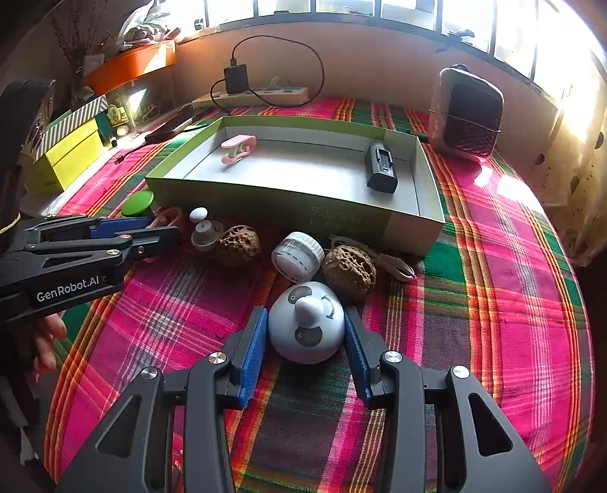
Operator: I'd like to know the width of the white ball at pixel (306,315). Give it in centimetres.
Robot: approximately 3.8 centimetres
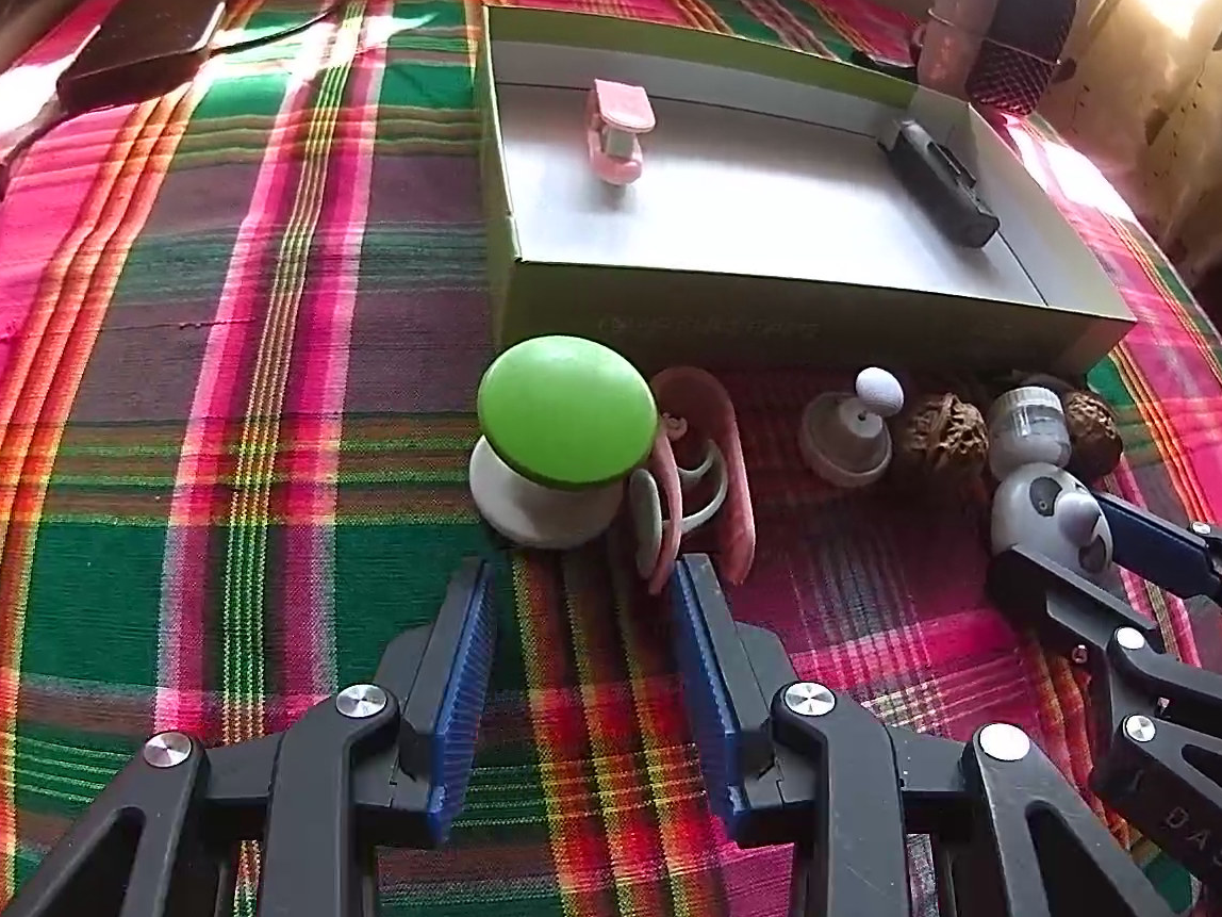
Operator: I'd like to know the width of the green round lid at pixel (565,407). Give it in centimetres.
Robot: approximately 3.3 centimetres
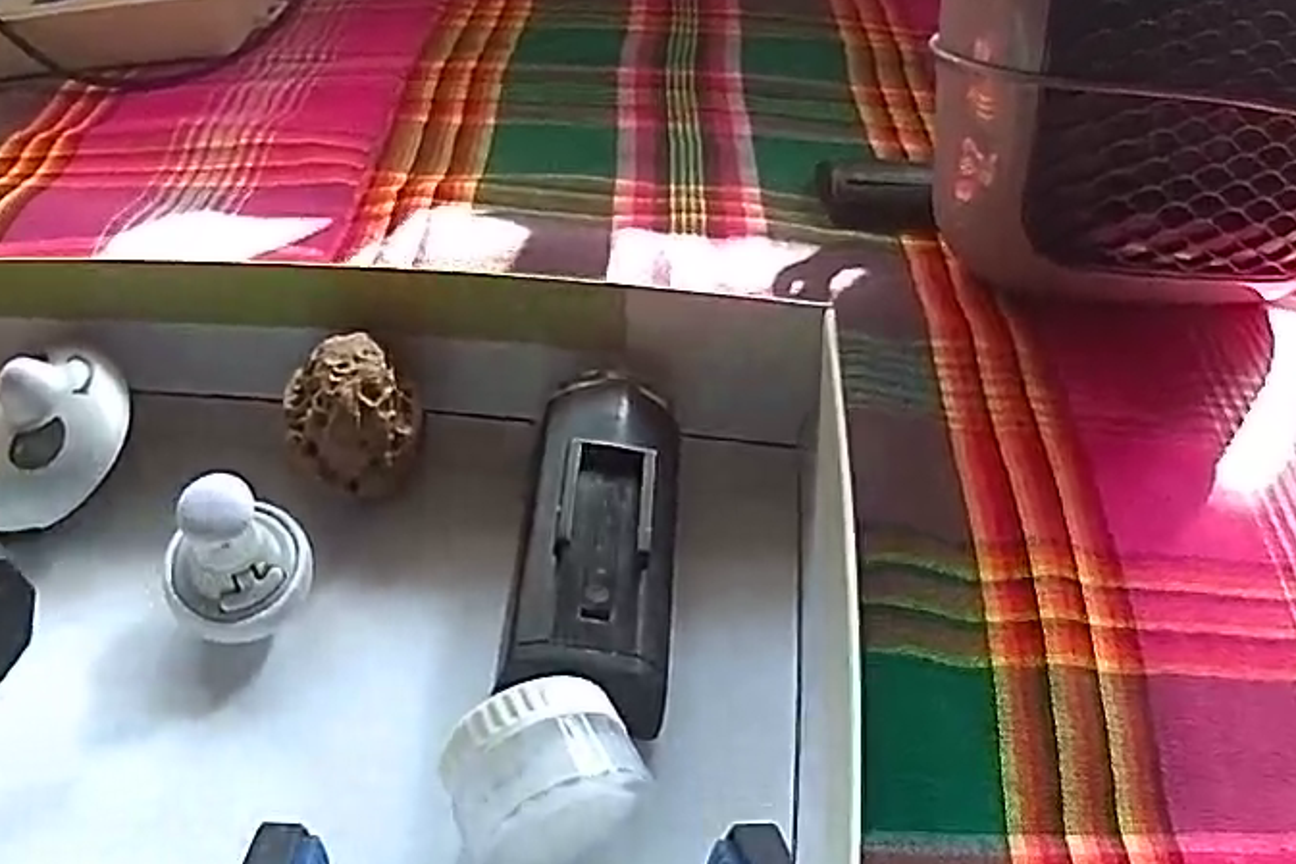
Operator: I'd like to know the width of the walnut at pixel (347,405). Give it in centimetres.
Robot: approximately 2.3 centimetres
